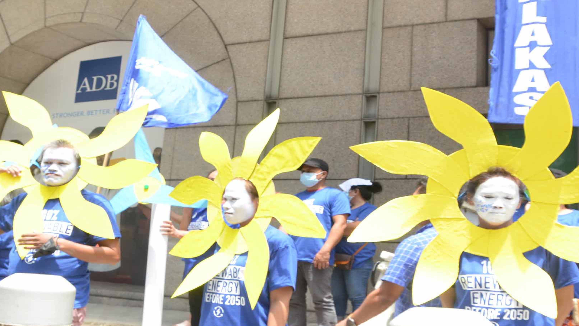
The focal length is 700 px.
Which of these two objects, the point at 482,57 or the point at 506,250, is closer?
the point at 506,250

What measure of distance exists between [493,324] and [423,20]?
225 inches

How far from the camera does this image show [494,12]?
7422 mm

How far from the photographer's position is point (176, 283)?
328 inches

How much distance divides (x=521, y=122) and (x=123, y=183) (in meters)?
4.13

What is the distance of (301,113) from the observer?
810 centimetres

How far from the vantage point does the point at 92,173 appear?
3.51m

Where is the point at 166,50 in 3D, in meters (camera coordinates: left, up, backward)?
(1.00, 0.92, -5.63)

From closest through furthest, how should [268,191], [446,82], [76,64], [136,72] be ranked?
[268,191] → [136,72] → [446,82] → [76,64]

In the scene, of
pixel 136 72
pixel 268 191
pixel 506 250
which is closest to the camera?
pixel 506 250

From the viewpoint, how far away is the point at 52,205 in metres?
3.69

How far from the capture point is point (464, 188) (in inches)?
111

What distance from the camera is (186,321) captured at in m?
6.68

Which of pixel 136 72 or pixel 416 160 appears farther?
pixel 136 72

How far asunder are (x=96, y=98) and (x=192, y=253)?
311 inches

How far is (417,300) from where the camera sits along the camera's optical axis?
103 inches

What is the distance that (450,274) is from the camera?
2.72m

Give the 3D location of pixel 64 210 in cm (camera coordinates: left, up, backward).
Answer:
(114, -24, -347)

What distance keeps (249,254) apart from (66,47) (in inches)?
351

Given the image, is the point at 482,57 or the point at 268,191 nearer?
the point at 268,191

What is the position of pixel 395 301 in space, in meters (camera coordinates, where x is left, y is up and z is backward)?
(-0.45, -0.59, -3.05)

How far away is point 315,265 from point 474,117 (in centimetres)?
314

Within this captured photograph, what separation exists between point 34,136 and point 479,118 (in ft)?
7.33
